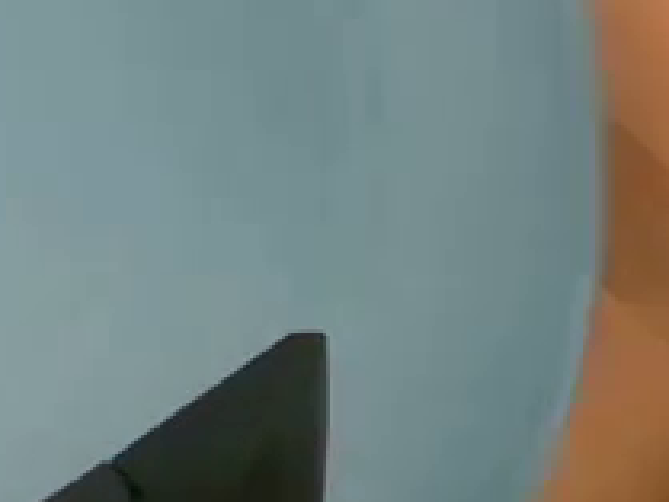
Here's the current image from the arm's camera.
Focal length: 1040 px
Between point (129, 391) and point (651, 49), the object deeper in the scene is point (129, 391).
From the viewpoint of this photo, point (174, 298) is 6.9 inches away.
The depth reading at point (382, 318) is 6.3 inches.
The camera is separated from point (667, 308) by 6.3 inches.
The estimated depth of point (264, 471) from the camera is 3.1 inches.
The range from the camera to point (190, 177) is 6.5 inches.
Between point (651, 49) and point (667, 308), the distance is 1.6 inches.
